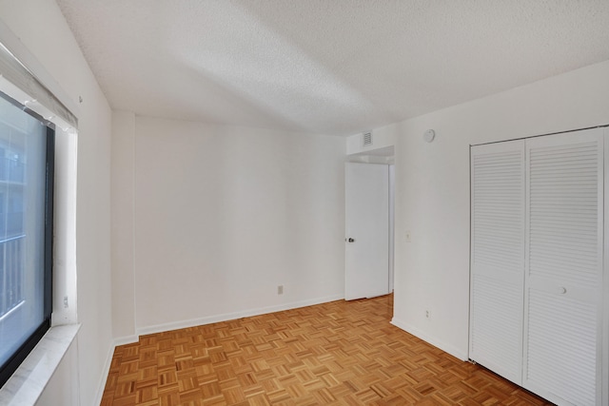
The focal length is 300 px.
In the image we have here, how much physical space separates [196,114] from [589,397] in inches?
160

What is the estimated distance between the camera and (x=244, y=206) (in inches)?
152

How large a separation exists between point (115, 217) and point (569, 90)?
160 inches

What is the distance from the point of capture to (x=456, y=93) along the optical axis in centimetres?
259

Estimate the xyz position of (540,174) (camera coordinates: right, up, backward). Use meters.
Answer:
(1.81, 0.22, -2.30)

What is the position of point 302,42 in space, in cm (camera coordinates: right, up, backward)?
(-1, 93, -174)

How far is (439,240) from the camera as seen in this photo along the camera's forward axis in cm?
312

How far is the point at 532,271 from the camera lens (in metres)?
2.36

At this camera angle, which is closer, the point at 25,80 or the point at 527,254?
the point at 25,80

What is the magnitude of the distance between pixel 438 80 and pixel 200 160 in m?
2.67

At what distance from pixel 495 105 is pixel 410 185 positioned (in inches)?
46.3

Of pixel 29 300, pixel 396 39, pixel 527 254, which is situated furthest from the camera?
pixel 527 254

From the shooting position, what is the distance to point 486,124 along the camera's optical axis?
8.70 ft

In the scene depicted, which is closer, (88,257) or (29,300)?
(29,300)

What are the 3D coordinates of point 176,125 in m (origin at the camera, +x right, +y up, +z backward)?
(-1.49, 0.91, -3.48)

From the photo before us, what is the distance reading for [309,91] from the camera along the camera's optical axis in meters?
2.57

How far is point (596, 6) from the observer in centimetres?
140

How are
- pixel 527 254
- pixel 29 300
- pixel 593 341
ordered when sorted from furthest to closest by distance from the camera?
1. pixel 527 254
2. pixel 593 341
3. pixel 29 300

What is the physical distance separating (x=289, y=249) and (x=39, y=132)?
3.09m

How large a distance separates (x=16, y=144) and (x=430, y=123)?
3255mm

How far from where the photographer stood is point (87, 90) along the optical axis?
6.57 feet

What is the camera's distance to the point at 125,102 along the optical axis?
2842 mm

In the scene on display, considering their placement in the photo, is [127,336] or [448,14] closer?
[448,14]
